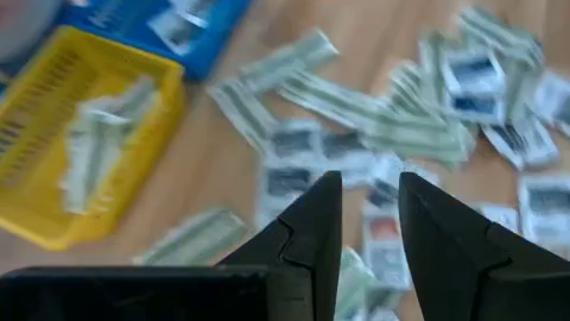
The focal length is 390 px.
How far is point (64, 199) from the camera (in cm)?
30.5
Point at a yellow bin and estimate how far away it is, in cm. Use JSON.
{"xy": [8, 163], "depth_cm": 29.8}
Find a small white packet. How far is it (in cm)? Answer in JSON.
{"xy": [563, 106], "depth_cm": 33.8}
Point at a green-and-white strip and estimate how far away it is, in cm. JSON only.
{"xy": [302, 56], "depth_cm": 36.5}
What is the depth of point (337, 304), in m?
0.271
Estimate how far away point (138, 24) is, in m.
0.374
